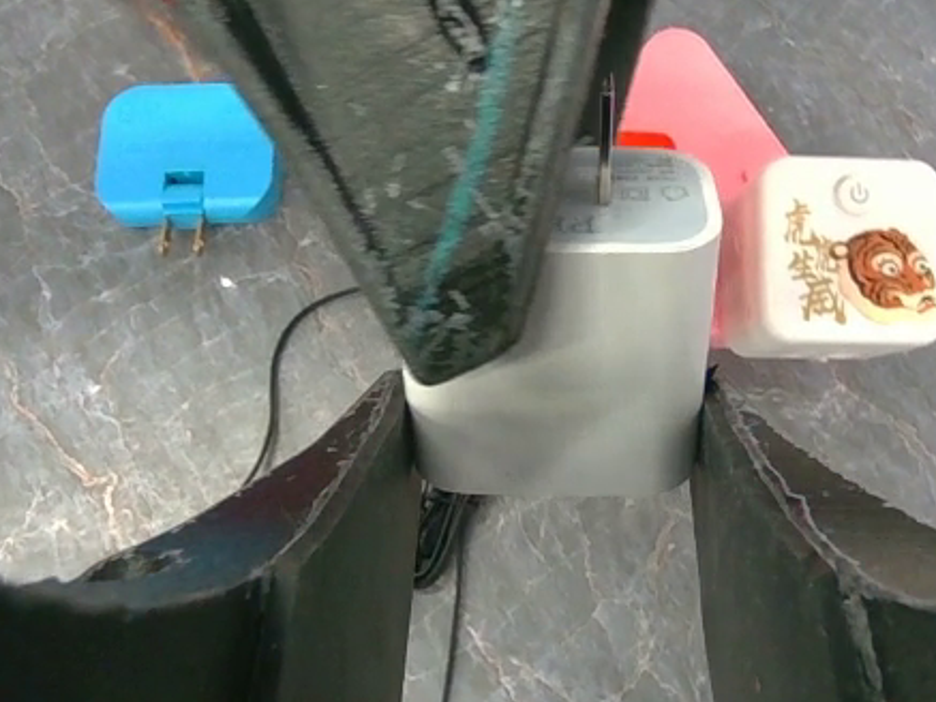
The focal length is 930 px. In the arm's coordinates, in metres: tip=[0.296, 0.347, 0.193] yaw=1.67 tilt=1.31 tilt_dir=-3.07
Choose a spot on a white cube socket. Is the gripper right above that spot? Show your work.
White cube socket: pixel (836, 223)
Going straight down, the gripper lands at: (559, 389)
Gap right in the picture ~ 0.090 m
Gap up in the picture ~ 0.082 m
Picture right, in the arm's axes = (cos(yaw), sin(yaw)) = (cos(1.67), sin(1.67)) = (-0.099, 0.995)
Picture up, in the arm's axes = (-sin(yaw), cos(yaw)) = (-0.995, -0.099)
Move = gap right * picture right + gap up * picture up = 0.090 * (-0.099, 0.995) + 0.082 * (-0.995, -0.099) = (-0.091, 0.081) m
Target = tip + move = (0.296, 0.347) + (-0.091, 0.081) = (0.205, 0.428) m
Distance to move = sqrt((-0.091)**2 + 0.081**2) = 0.122 m
Lined up (within 0.02 m)? 0.122 >= 0.02, so no
